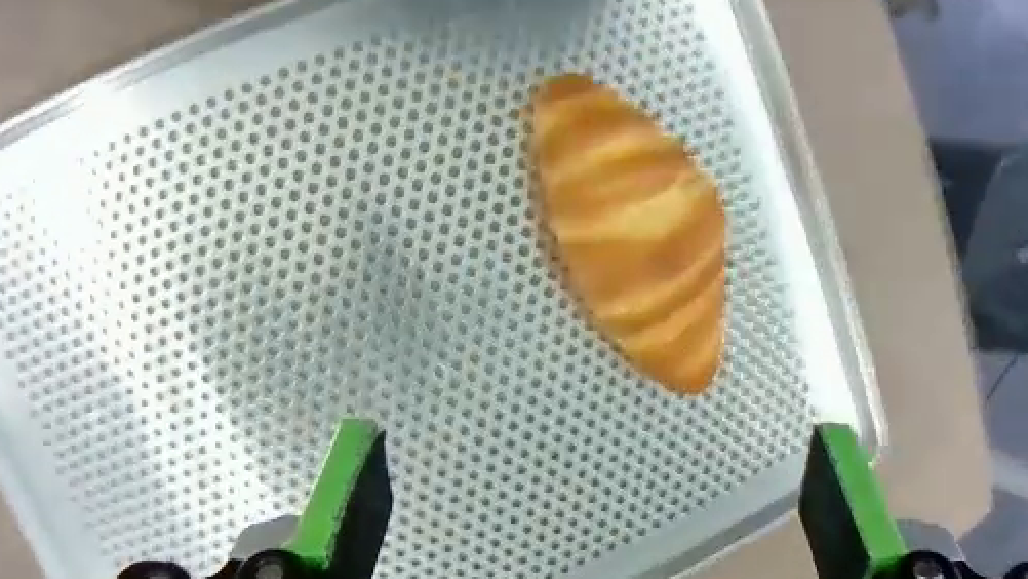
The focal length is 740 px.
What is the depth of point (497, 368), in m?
0.312
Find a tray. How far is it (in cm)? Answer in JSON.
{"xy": [247, 255], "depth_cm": 28.0}
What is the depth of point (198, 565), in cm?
27.4
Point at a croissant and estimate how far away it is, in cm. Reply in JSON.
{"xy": [630, 230], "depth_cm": 27.6}
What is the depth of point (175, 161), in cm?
27.0
